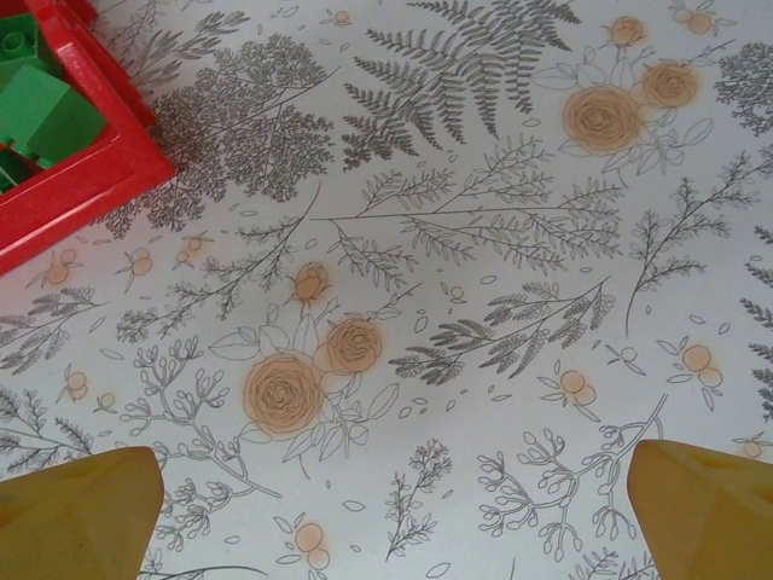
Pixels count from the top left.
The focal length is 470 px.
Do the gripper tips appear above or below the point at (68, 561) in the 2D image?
The gripper tips appear above the point at (68, 561) in the 2D image.
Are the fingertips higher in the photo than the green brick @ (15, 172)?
No.
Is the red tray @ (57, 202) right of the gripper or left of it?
Confirmed: left.
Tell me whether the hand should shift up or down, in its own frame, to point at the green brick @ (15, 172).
The gripper should go up.
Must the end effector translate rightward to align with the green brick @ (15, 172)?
no
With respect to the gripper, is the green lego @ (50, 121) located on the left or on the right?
Left for the green lego @ (50, 121).
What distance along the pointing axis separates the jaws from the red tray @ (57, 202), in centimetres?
Around 14.9 centimetres forward.
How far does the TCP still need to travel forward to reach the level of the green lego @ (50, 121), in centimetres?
18.5 centimetres forward.
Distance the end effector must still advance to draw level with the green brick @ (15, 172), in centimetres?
It's 17.9 centimetres.
